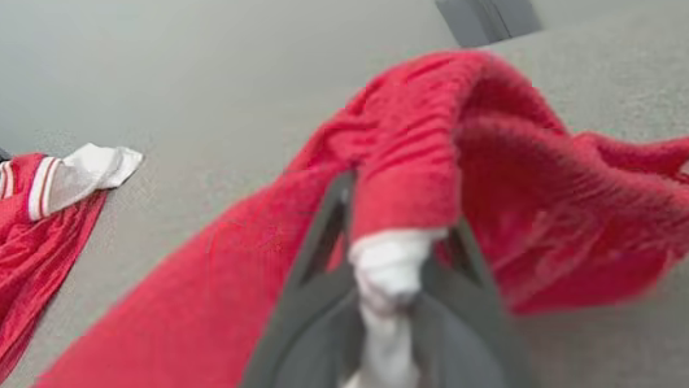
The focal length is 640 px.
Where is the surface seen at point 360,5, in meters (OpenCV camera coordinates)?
(0.020, -0.246, 0.816)

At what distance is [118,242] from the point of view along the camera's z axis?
0.560 m

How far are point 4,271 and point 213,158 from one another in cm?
20.7

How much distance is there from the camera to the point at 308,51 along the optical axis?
90.4 centimetres

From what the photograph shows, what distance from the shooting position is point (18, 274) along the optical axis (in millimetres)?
563

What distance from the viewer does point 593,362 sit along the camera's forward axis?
284mm

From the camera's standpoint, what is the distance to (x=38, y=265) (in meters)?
0.575

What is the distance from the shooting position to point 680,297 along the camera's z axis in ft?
0.916

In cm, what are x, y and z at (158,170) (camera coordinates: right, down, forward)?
(-17.4, -2.3, 60.5)

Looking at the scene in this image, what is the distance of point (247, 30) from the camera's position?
893mm

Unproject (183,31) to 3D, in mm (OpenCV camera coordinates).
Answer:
(-234, -236, 917)

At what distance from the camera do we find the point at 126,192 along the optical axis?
614 millimetres

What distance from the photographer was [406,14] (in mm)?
812
